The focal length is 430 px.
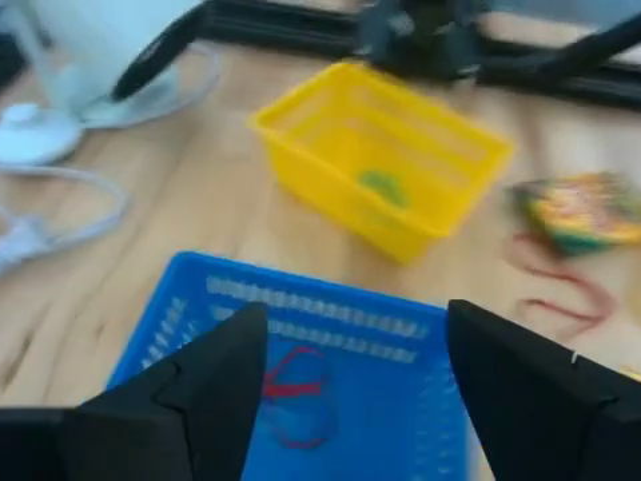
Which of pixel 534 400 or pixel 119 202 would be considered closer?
pixel 534 400

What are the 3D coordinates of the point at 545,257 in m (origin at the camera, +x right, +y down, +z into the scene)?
(0.167, 0.012, 0.318)

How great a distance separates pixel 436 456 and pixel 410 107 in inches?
9.69

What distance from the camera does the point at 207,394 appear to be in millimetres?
65

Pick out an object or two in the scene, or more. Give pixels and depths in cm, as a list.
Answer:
- blue bin (295,366): 24.8 cm

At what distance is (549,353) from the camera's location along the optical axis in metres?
0.07

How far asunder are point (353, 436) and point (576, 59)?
425 mm

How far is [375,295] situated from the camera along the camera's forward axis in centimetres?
22.0

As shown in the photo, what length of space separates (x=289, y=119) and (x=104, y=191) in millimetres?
145

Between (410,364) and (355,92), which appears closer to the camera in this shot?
(410,364)

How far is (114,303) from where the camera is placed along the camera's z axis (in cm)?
26.4

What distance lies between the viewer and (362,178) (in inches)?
13.33

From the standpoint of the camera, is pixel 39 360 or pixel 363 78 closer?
pixel 39 360

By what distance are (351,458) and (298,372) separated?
2.11 inches

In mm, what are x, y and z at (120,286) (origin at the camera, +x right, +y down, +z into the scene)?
(-125, 29, 271)

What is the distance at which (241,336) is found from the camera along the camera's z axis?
0.275 ft

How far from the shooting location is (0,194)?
0.30 meters

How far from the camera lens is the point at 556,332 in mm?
281
